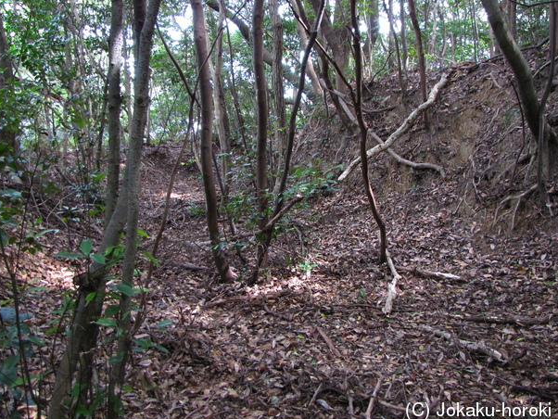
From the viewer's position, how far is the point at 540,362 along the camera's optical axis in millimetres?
2987

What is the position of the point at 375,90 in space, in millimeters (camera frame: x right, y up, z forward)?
(2398, 2950, 9533)

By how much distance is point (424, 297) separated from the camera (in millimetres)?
4341

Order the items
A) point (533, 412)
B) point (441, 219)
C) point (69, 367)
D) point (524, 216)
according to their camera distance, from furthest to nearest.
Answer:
1. point (441, 219)
2. point (524, 216)
3. point (533, 412)
4. point (69, 367)

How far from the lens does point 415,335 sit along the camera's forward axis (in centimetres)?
356

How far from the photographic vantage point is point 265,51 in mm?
12417

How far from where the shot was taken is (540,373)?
113 inches

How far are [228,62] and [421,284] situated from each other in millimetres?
12676

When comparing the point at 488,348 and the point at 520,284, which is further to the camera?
the point at 520,284

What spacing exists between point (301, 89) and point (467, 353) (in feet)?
8.76

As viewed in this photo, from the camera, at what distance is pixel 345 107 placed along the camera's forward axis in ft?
29.6

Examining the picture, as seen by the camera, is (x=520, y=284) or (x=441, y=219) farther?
(x=441, y=219)

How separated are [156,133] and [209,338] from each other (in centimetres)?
2019

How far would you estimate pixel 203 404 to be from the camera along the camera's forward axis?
2594 millimetres

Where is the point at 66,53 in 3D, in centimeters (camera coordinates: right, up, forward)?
(-617, 453, 1125)

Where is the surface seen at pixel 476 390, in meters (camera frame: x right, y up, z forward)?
(1.41, -1.29, 2.74)

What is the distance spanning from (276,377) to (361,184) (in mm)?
5753

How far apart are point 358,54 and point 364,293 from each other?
2.64 meters

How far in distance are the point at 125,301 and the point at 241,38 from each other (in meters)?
15.2

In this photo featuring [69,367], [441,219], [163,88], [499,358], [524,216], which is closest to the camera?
[69,367]

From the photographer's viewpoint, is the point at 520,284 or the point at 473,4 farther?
the point at 473,4

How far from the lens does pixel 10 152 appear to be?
2077 mm

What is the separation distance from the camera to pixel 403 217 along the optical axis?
262 inches
